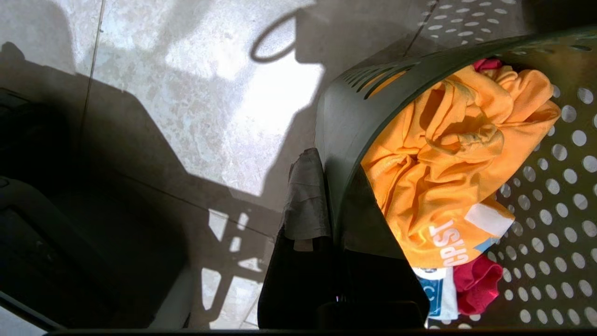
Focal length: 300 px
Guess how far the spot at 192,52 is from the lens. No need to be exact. 384 mm
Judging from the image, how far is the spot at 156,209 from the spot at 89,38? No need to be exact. 260 mm
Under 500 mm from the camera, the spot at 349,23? yes
